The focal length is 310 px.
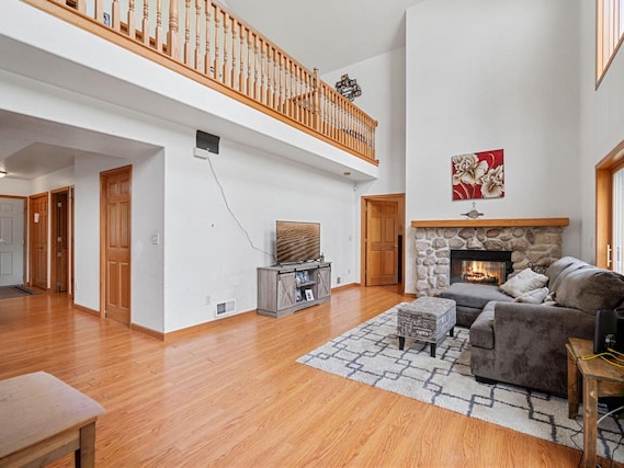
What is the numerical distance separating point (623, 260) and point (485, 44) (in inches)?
151

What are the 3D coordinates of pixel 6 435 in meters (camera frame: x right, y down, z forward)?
(-0.87, 0.58, 0.93)

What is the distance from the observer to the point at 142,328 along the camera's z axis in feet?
12.1

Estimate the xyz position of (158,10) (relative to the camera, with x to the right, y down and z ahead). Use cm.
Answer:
(-130, -190, 270)

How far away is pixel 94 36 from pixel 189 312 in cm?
270

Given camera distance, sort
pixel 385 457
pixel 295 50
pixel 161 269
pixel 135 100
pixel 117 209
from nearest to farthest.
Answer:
pixel 385 457 → pixel 135 100 → pixel 161 269 → pixel 117 209 → pixel 295 50

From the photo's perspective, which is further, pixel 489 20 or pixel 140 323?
pixel 489 20

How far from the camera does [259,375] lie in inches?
102

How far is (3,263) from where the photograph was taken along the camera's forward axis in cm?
696

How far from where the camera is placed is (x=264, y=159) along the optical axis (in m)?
4.65

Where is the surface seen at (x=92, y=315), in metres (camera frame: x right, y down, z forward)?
(-3.06, 1.13, 4.49)

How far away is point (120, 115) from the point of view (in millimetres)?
3063

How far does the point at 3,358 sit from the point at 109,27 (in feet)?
10.0

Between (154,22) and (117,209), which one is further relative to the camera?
(154,22)

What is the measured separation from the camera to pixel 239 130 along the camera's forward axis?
3.64m

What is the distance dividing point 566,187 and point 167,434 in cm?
550

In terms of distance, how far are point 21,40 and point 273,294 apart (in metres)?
3.34

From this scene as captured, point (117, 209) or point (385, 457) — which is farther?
point (117, 209)

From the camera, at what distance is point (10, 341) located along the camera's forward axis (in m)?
3.45

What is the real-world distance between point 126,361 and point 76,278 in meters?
2.70

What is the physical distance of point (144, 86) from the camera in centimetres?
258

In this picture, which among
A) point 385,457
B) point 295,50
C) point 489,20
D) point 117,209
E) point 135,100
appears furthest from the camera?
point 295,50

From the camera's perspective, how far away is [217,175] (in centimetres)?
400
